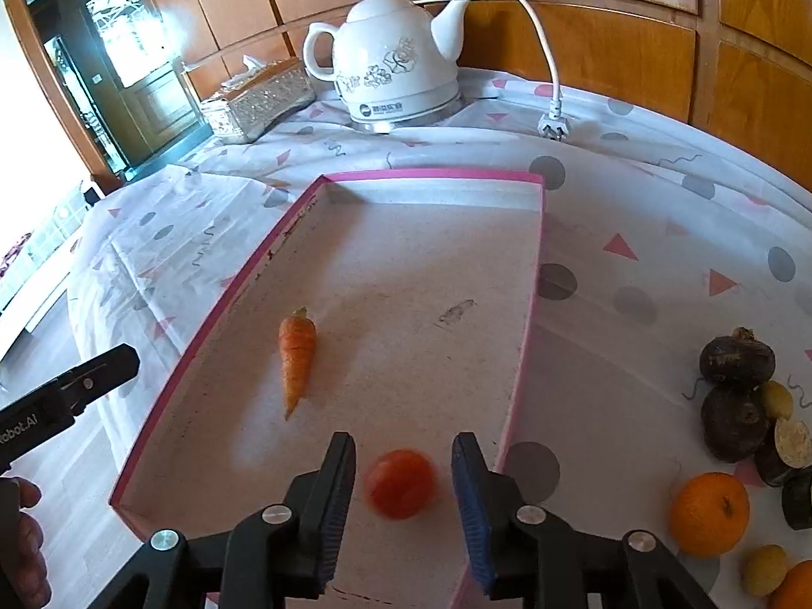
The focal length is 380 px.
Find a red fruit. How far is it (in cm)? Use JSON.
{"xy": [400, 483], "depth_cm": 14.1}
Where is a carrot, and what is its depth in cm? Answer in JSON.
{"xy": [296, 356], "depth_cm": 20.2}
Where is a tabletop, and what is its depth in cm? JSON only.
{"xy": [687, 233], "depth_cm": 22.3}
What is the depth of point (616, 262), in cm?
21.9
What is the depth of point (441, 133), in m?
0.337
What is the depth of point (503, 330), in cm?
20.1
